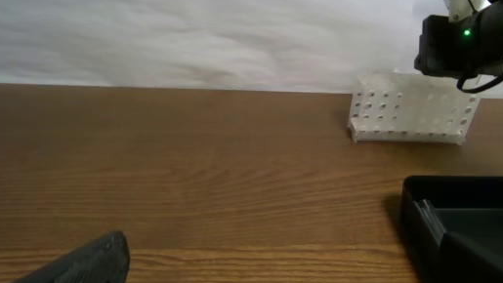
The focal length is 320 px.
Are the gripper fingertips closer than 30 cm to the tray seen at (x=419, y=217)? yes
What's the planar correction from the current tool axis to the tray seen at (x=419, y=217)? 12.9 cm right and 13.2 cm down
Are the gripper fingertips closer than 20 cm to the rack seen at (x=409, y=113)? no
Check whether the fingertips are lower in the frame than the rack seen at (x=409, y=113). yes
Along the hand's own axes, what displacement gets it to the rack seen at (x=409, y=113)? 18.2 cm right, 10.7 cm down and 37.2 cm forward
